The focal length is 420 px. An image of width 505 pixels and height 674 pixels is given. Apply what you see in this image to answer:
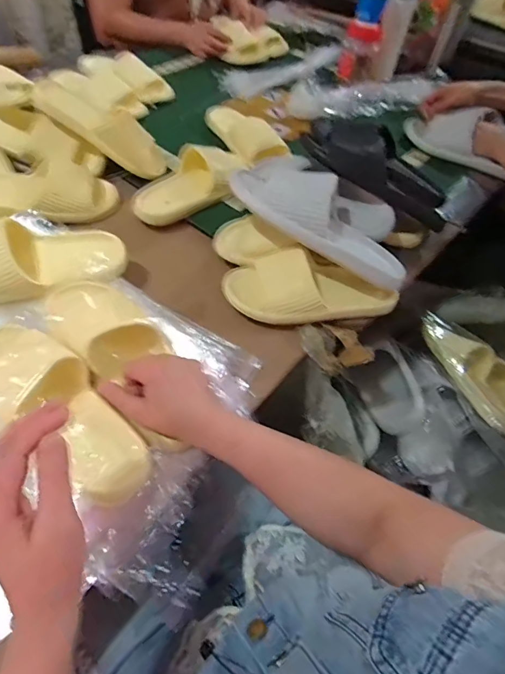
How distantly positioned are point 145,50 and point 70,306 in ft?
3.57

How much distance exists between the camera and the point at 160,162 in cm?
79.8

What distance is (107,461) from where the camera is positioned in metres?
0.43

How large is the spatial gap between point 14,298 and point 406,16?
3.801 feet

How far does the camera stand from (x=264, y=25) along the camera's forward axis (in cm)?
119.2

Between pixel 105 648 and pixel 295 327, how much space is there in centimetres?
43.6

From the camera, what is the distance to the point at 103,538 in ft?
1.39

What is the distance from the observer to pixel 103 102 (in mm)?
880

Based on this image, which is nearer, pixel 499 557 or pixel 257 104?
pixel 499 557

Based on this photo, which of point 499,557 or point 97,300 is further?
point 97,300

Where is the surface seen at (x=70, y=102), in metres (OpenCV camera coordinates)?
(-0.312, -0.401, 0.692)

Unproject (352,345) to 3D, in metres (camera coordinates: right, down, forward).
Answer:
(0.141, 0.011, 0.604)

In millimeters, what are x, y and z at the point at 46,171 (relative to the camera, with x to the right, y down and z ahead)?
(-343, -275, 675)

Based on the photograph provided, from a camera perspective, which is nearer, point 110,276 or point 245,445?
point 245,445

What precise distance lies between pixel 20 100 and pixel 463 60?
1117 millimetres

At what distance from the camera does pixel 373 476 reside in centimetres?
44.2

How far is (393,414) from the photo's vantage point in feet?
2.38

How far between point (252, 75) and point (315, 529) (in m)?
1.12

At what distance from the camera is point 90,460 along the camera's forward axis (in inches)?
16.77

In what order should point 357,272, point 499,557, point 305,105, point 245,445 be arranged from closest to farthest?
point 499,557
point 245,445
point 357,272
point 305,105

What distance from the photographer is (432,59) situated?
1180mm

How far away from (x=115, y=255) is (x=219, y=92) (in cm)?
68.6

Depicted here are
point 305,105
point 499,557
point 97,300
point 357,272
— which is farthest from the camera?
point 305,105
